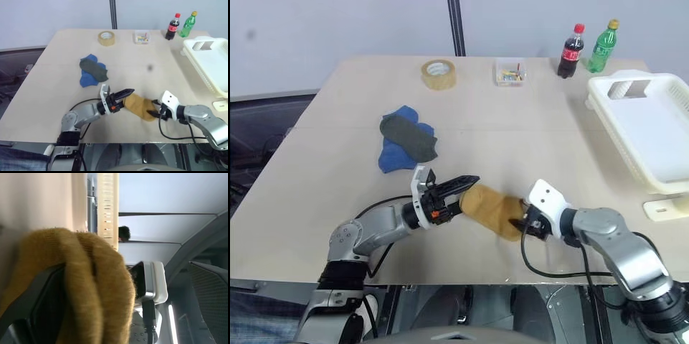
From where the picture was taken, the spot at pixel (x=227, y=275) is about 7.2 centimeters away.
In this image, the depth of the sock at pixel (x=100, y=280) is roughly 8.3 centimeters.
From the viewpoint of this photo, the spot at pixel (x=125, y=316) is 7.7 centimeters away.
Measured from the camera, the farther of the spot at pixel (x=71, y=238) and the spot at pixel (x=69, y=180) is the spot at pixel (x=69, y=180).
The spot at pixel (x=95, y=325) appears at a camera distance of 7.2 centimeters.
